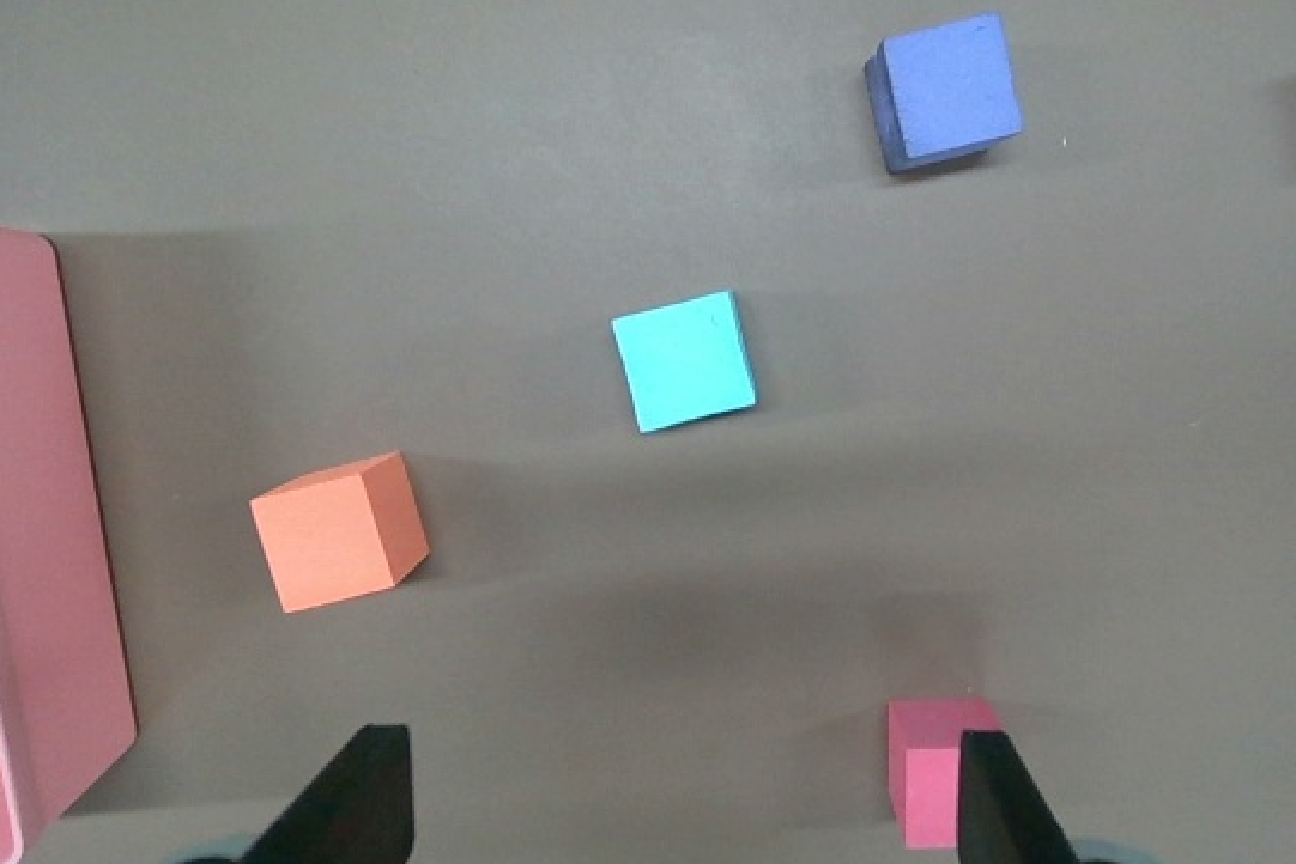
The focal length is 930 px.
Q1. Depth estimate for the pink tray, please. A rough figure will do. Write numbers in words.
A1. Forty-seven centimetres.

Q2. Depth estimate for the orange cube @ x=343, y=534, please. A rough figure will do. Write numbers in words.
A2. Forty-seven centimetres.

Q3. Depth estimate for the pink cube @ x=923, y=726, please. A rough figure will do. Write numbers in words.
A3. Fifty-three centimetres.

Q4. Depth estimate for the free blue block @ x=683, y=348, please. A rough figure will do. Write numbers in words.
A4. Forty-seven centimetres.

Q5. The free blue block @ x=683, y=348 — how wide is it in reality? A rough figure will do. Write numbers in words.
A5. Six centimetres.

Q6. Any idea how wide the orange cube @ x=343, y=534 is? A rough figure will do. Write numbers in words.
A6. Eight centimetres.

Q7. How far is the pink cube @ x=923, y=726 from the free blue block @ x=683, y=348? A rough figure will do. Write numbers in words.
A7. Twenty-six centimetres.

